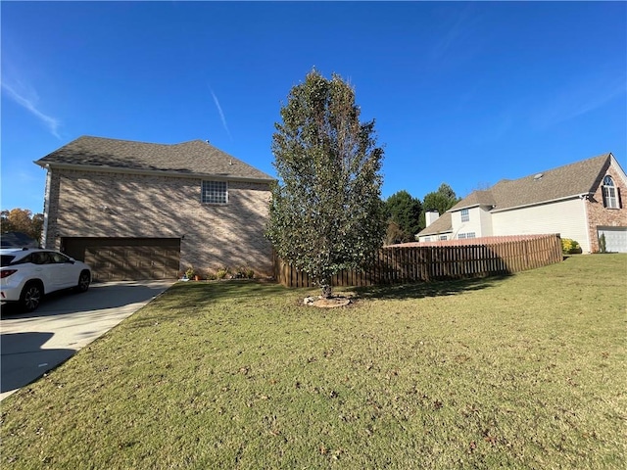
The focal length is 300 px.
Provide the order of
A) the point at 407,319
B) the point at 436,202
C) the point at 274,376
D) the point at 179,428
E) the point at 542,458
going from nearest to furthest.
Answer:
1. the point at 542,458
2. the point at 179,428
3. the point at 274,376
4. the point at 407,319
5. the point at 436,202

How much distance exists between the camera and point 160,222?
15.6 meters

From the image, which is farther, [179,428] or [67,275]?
[67,275]

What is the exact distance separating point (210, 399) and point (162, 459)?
88cm

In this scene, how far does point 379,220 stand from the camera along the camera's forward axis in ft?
27.2

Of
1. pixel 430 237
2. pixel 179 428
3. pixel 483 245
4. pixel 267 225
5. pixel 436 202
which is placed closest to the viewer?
pixel 179 428

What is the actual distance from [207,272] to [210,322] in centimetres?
1014

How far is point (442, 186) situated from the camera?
61656 millimetres

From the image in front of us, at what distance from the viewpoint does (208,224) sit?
1634cm

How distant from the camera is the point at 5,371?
4.21 m

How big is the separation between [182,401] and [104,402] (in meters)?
0.85

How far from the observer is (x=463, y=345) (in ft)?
15.3

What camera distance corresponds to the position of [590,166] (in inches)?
872

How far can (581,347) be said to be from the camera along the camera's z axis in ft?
14.3

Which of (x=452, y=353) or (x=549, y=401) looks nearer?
(x=549, y=401)

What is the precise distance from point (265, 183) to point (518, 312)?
1392cm

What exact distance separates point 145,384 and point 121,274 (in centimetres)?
1352

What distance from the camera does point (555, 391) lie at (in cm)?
320

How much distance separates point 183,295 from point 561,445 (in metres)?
10.0

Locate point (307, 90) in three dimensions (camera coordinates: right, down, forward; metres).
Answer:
(-0.17, -3.97, 8.36)

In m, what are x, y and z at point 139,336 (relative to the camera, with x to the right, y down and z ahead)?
(-3.18, 1.85, 5.56)

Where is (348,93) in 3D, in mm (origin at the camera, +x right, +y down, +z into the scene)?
(955, -3886, 8352)

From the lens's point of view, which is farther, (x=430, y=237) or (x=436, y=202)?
(x=436, y=202)
